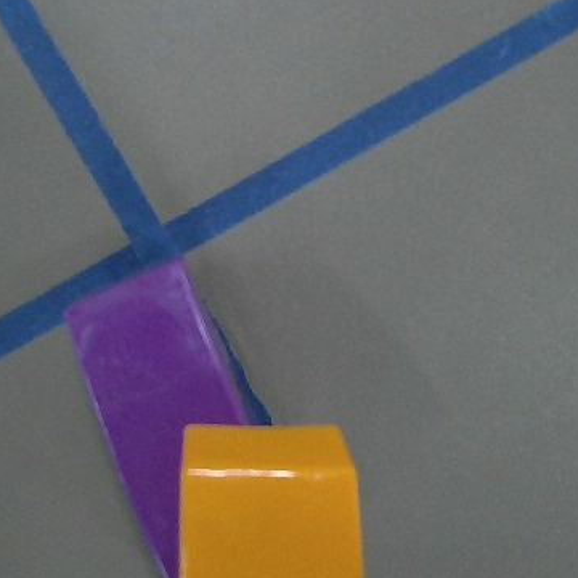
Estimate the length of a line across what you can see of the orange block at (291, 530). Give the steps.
Actual size ~ 3.0 cm
Endpoints: (180, 530), (360, 530)
Size in pixels = 360 - 180 = 180 px
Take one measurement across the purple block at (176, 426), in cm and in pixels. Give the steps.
Actual size ~ 3.3 cm
Endpoints: (113, 451), (241, 401)
Size in pixels = sqrt((241 - 113)**2 + (451 - 401)**2) = 137 px
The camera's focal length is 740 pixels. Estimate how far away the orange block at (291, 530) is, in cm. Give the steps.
Depth = focal length * actual size / size in pixels = 740 * 3.0 / 180 = 12.3 cm
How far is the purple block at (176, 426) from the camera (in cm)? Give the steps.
Depth = focal length * actual size / size in pixels = 740 * 3.3 / 137 = 17.8 cm
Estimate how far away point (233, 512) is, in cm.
12.6
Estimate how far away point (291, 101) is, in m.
0.204
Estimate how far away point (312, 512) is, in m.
0.126
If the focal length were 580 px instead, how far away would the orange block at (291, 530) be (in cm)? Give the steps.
Depth = focal length * actual size / size in pixels = 580 * 3.0 / 180 = 9.7 cm
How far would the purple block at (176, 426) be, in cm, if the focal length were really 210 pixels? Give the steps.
Depth = focal length * actual size / size in pixels = 210 * 3.3 / 137 = 5.1 cm
